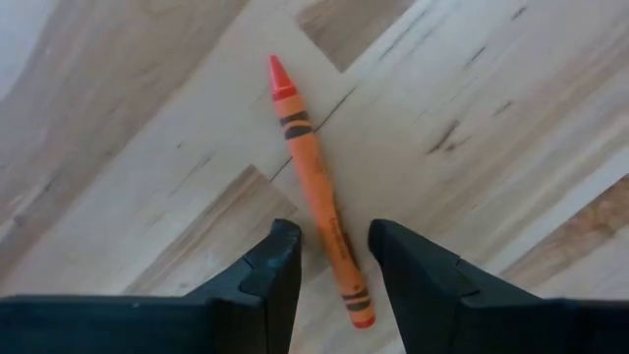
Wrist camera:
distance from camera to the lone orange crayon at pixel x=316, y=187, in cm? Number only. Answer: 9.8
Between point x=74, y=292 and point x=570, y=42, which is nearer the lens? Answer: point x=570, y=42
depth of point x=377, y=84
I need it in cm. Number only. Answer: 9.3
